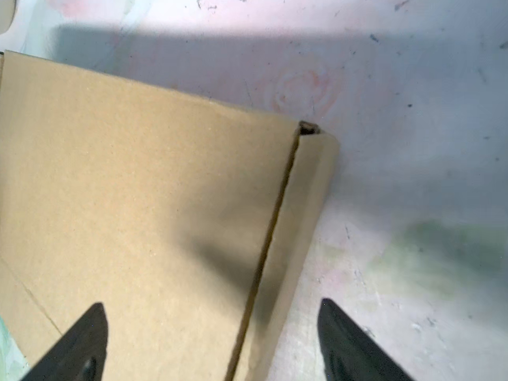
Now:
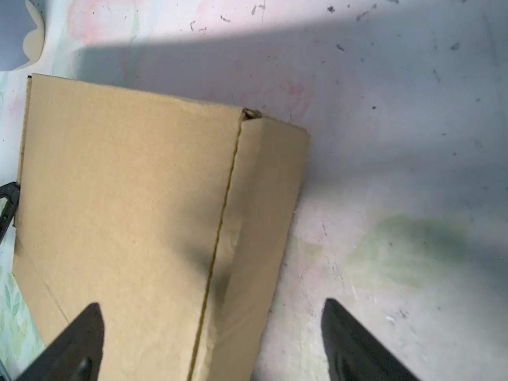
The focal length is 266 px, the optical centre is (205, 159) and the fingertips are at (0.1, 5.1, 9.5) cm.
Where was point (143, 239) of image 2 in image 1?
[164, 249]
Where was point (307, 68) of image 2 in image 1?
[335, 58]
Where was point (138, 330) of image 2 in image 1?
[156, 344]
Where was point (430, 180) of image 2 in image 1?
[469, 185]
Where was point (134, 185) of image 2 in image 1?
[152, 191]
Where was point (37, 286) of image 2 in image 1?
[15, 291]
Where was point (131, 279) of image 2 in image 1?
[146, 291]
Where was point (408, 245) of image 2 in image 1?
[440, 251]
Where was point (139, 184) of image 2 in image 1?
[158, 190]
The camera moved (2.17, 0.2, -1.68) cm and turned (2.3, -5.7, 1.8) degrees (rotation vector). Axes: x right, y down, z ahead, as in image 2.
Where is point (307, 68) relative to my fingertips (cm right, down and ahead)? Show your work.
Same point in image 1: (335, 58)
Lens distortion: small
Corrected for the turn = (335, 58) rotated by (-2.3, 5.7, -1.8) degrees = (364, 60)
Shift in x = 364 − 307 = 57 px
Pixels from centre = 364 − 205 = 159 px
Depth = (focal length × move right − pixels from centre × move ahead) ÷ shift = (266 × 2.17 − 159 × (-1.68)) ÷ 57 = (577.22 − (-267.12)) ÷ 57 = 844.34 ÷ 57 = 14.8 cm
Right of the camera ≈ 5.6 cm
Down from the camera ≈ -4.8 cm
From the fingertips = (right, down, depth) − fingertips = (5.6, -4.8, 14.8) − (0.1, 5.1, 9.5) = (5.5, -9.9, 5.3) cm
Between the fingers? no
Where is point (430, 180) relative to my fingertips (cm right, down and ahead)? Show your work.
Same point in image 1: (469, 185)
Lens distortion: small
Corrected for the turn = (469, 185) rotated by (-2.3, 5.7, -1.8) degrees = (530, 190)
Shift in x = 530 − 430 = 100 px
Pixels from centre = 530 − 205 = 325 px
Depth = (focal length × move right − pixels from centre × move ahead) ÷ shift = (266 × 2.17 − 325 × (-1.68)) ÷ 100 = (577.22 − (-546)) ÷ 100 = 1123.22 ÷ 100 = 11.2 cm
Right of the camera = (x − centre x) × depth ÷ focal length = (430 − 205) × 11.2 ÷ 266 = 9.5 cm
Down from the camera = (y − centre y) × depth ÷ focal length = (180 − 159) × 11.2 ÷ 266 = 0.9 cm
From the fingertips = (right, down, depth) − fingertips = (9.5, 0.9, 11.2) − (0.1, 5.1, 9.5) = (9.4, -4.2, 1.7) cm
Between the fingers? no
